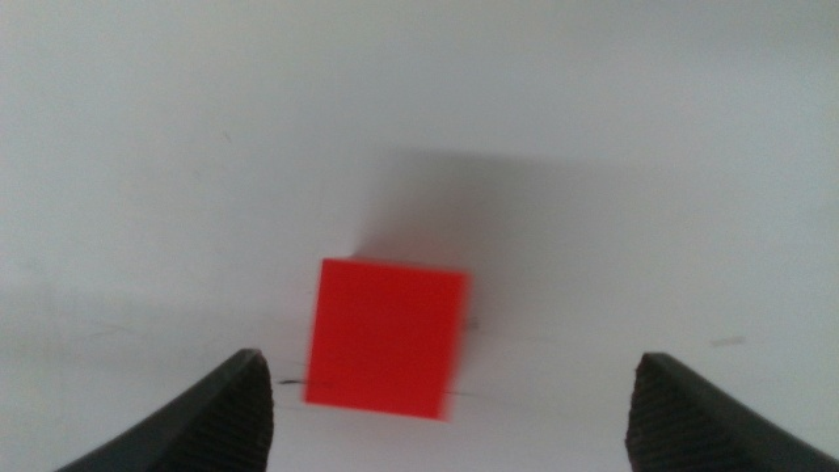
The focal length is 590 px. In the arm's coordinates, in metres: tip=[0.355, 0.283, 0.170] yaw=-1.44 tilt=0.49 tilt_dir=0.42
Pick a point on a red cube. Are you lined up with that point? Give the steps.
Red cube: pixel (391, 306)
Spot straight below the gripper: (482, 343)
Gap right in the picture ≈ -0.027 m
Gap up in the picture ≈ 0.016 m
Picture right, in the arm's axes = (cos(yaw), sin(yaw)) = (cos(-1.44), sin(-1.44)) = (0.130, -0.991)
Picture up, in the arm's axes = (-sin(yaw), cos(yaw)) = (0.991, 0.130)
Move = gap right × picture right + gap up × picture up = -0.027 × (0.130, -0.991) + 0.016 × (0.991, 0.130) = (0.012, 0.029) m
New position = tip + move = (0.355, 0.283) + (0.012, 0.029) = (0.367, 0.312) m
Length of the move = √(0.012² + 0.029²) = 0.031 m
Lined up (within 0.02 m)? 0.031 ≥ 0.02, so no
